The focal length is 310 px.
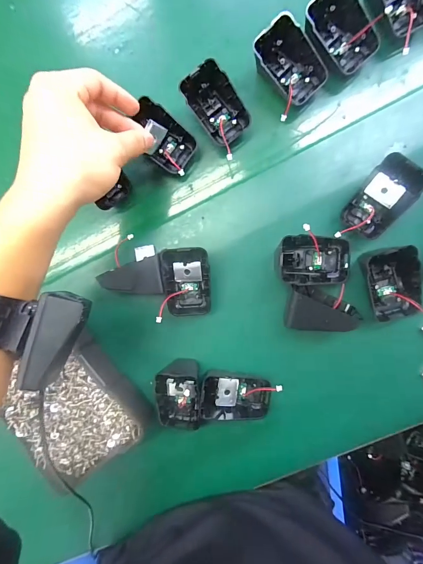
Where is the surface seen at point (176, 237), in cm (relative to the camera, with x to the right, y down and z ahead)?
(-3.7, -4.7, 32.3)

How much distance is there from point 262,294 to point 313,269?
0.183 feet

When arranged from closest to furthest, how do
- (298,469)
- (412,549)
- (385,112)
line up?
(385,112), (298,469), (412,549)

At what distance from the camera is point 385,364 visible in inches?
12.04

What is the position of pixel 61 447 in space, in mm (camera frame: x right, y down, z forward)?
(-149, 164, 307)

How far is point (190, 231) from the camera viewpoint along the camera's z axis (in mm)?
321

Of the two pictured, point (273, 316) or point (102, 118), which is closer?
point (102, 118)

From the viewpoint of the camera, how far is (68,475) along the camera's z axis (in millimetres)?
326

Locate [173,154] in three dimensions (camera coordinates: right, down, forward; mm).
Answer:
(-40, -133, 322)

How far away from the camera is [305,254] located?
304mm

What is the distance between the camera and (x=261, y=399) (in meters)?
0.32

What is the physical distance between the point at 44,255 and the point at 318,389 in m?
0.28

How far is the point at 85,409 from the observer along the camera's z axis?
30.3cm

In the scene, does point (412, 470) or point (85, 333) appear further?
point (412, 470)

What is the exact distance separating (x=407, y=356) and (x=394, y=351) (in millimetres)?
13

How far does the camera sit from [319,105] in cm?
31.2

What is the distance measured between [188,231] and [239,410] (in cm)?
19.1

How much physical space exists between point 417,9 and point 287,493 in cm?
48.5

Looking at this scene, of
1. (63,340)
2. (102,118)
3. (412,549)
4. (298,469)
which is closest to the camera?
(63,340)

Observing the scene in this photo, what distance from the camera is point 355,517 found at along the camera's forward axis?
20.24 inches

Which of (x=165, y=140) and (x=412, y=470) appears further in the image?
(x=412, y=470)

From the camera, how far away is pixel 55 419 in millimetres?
309

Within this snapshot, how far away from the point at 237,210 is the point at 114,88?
0.494ft
